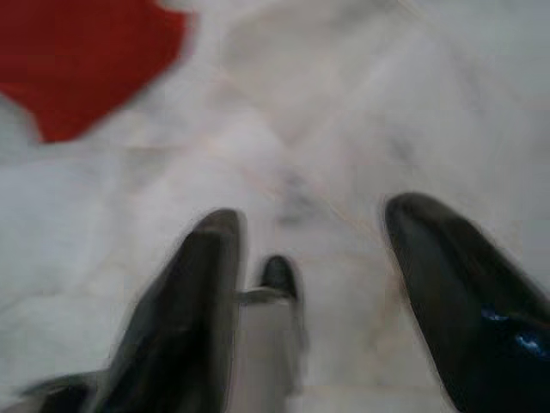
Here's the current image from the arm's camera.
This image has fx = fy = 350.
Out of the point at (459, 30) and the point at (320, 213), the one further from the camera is the point at (459, 30).
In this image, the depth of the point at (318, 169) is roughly sixty-four centimetres.
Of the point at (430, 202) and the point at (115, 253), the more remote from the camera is the point at (115, 253).
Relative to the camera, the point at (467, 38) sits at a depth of seventy-seven centimetres.
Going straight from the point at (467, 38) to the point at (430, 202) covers eighty-seven centimetres.
